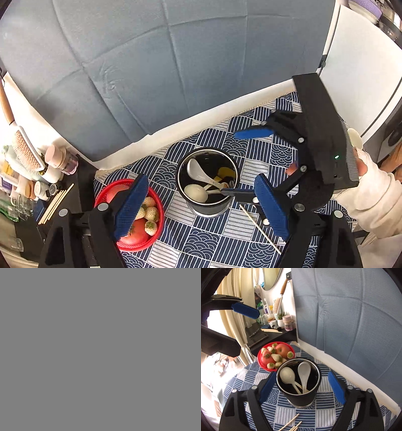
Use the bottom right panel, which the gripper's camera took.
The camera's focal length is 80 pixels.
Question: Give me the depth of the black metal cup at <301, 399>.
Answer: 14.7 cm

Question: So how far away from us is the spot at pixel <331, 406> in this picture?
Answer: 22.1 cm

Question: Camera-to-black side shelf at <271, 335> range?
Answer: 49.6 cm

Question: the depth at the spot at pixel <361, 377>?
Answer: 28.1 cm

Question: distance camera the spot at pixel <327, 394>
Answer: 26.2 cm

